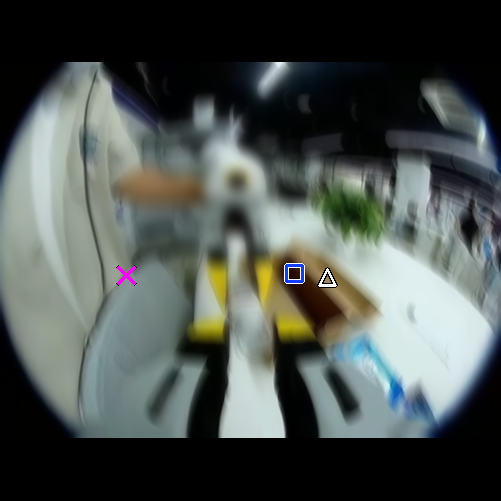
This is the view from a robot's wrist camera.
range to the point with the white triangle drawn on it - 48.0 cm
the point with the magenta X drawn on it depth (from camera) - 23.4 cm
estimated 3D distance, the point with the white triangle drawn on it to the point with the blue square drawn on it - 12.6 cm
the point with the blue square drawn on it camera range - 44.7 cm
